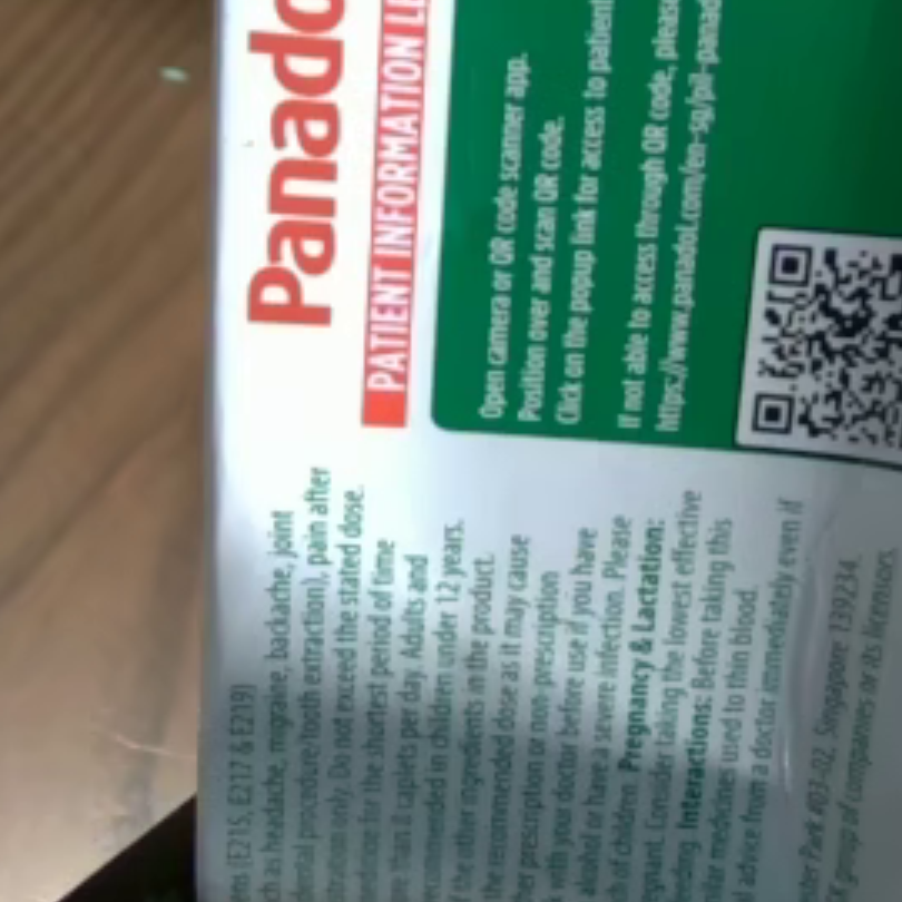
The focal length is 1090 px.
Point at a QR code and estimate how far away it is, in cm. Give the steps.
Pixel: (863, 309)
Edge pixels: (849, 457), (874, 238)
Apparent span = √((874 − 849)² + (457 − 238)²) = 220 px
Physical span ≈ 1.3 cm
Distance = focal length × physical span ÷ apparent span = 1090 × 1.3 ÷ 220 = 6.4 cm
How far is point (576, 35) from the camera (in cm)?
6.1
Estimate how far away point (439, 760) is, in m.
0.069
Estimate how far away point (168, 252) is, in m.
0.216
